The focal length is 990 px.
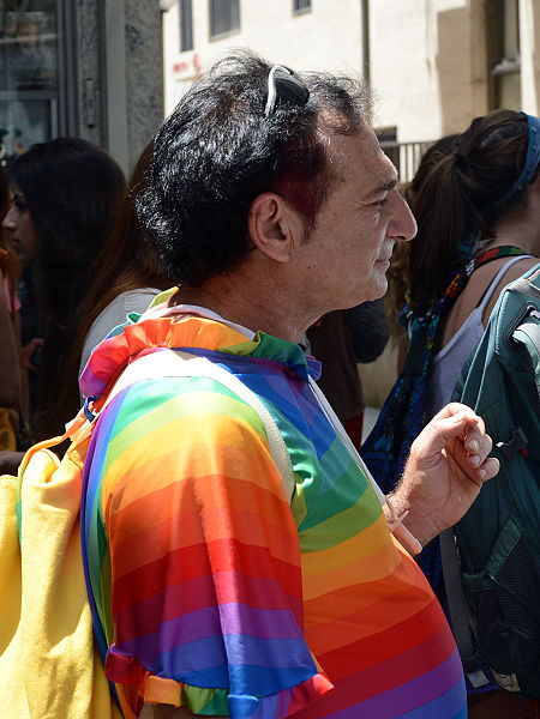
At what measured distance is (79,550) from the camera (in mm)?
1279

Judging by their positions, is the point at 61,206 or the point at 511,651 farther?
the point at 61,206

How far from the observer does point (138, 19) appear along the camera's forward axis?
4438mm

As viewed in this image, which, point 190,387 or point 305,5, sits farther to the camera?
point 305,5

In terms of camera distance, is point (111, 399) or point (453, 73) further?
point (453, 73)

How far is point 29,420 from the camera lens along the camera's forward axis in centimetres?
458

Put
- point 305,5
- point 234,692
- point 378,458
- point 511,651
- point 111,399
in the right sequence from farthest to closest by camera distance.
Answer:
1. point 305,5
2. point 378,458
3. point 511,651
4. point 111,399
5. point 234,692

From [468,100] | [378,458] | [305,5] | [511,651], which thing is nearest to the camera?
[511,651]

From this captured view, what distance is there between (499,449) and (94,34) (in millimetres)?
3044

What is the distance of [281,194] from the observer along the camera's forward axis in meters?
1.39

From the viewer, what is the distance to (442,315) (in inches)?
107

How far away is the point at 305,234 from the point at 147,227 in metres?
0.27

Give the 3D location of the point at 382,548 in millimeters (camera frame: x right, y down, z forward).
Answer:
(154, 260, 1368)

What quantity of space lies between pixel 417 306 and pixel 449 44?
11.4 metres

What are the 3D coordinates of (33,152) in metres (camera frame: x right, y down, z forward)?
(-0.79, -0.69, 3.30)

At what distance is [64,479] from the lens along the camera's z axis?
1318mm

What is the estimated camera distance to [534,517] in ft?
7.54

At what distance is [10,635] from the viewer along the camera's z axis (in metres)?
1.24

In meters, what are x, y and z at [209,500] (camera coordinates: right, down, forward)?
(-0.07, 0.16, 1.14)

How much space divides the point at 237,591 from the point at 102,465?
244mm

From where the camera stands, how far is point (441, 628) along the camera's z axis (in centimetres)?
145

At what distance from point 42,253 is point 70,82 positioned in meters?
1.66

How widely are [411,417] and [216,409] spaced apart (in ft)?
5.21
